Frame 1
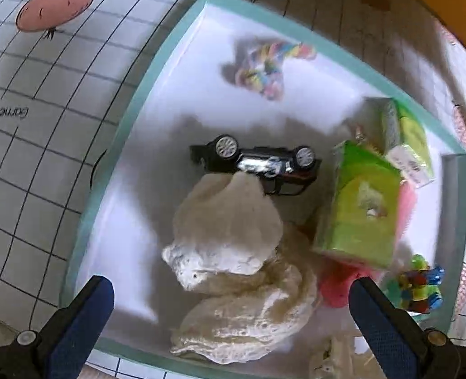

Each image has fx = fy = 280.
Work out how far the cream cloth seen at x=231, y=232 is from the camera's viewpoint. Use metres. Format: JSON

{"result_m": 0.109}

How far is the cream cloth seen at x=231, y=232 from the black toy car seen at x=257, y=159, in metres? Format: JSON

{"result_m": 0.046}

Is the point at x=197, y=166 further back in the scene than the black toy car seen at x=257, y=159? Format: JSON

{"result": true}

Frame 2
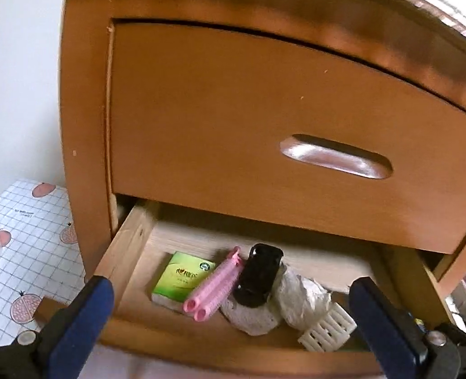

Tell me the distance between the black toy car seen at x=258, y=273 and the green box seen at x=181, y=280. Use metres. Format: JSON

{"result_m": 0.077}

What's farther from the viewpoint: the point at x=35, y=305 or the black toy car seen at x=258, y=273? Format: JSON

{"result": "point at x=35, y=305"}

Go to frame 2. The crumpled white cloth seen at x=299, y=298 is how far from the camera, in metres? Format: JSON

{"result_m": 0.252}

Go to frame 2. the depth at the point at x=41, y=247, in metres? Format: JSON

{"result_m": 0.480}

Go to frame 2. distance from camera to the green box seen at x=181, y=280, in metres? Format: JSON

{"result_m": 0.262}

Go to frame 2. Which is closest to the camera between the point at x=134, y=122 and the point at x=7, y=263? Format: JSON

{"result": "point at x=134, y=122"}

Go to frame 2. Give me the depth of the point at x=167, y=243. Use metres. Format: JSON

{"result_m": 0.333}

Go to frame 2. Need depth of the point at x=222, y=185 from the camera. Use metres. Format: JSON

{"result_m": 0.227}

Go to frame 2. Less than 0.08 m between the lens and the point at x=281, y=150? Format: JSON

{"result": false}

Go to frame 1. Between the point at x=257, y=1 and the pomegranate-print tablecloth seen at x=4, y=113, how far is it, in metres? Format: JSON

{"result_m": 0.224}

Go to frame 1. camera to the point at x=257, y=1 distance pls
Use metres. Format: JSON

{"result_m": 0.207}

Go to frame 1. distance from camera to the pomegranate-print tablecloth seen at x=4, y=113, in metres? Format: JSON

{"result_m": 0.139}

